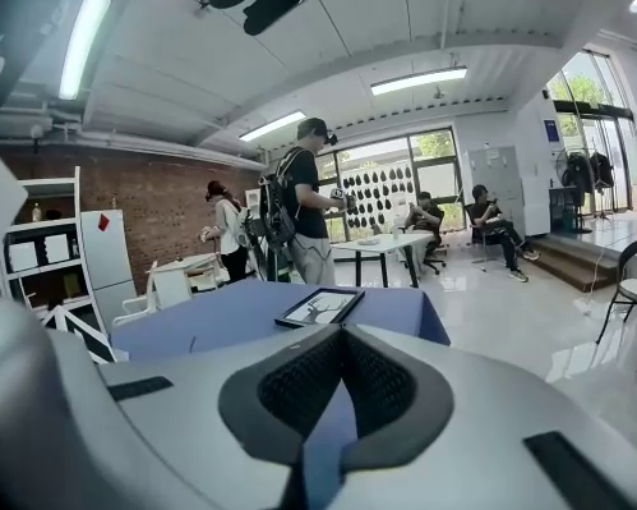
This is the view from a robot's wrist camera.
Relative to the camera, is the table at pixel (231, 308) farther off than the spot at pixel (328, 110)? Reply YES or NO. NO.
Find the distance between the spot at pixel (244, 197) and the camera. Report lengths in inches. 170.8
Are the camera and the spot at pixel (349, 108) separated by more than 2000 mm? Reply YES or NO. YES.
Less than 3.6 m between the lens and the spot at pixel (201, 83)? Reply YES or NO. YES.
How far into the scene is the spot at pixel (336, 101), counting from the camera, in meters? 2.522
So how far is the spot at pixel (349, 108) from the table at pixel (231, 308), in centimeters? 352.2
